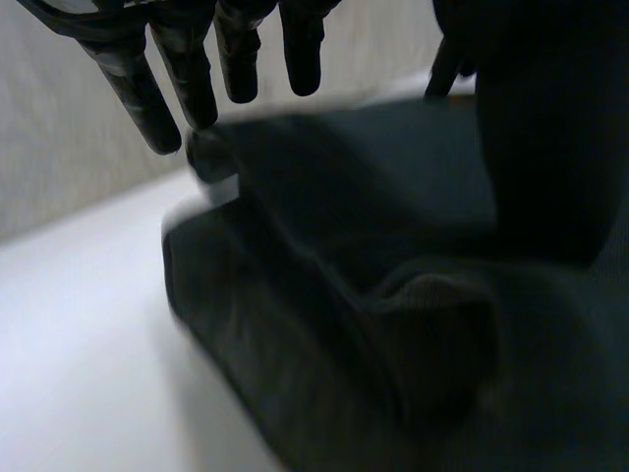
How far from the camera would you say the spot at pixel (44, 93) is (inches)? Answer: I'd say 19.1 in.
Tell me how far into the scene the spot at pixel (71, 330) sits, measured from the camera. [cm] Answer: The camera is 26.4 cm from the spot at pixel (71, 330).
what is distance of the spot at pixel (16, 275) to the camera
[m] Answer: The spot at pixel (16, 275) sits about 0.381 m away.
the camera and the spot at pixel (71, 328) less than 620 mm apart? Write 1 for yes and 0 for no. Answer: 1
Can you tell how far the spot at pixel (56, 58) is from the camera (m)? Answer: 0.481 m, roughly.
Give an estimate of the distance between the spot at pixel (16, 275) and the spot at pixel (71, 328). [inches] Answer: Around 6.9 in, point to point.
